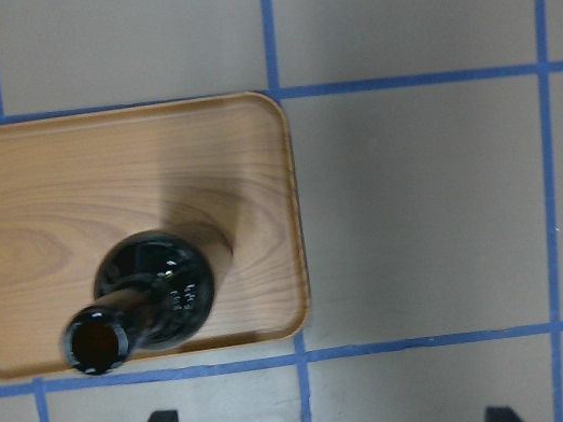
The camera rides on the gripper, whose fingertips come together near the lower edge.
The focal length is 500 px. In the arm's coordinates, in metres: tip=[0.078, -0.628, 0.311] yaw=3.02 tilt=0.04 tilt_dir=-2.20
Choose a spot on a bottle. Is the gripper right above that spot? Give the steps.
Bottle: pixel (155, 282)
Where the gripper would land: (296, 279)
Offset right in the image ≈ -0.094 m
Offset up in the image ≈ 0.022 m
Image right, in the arm's axes = (cos(yaw), sin(yaw)) = (cos(3.02), sin(3.02)) = (-0.993, 0.121)
Image up, in the arm's axes = (-sin(yaw), cos(yaw)) = (-0.121, -0.993)
Move = offset right × image right + offset up × image up = -0.094 × (-0.993, 0.121) + 0.022 × (-0.121, -0.993) = (0.091, -0.033) m
Target = tip + move = (0.078, -0.628) + (0.091, -0.033) = (0.169, -0.661) m
Distance to move = √(0.091² + (-0.033)²) = 0.097 m
Lined up (within 0.02 m)? 0.097 ≥ 0.02, so no
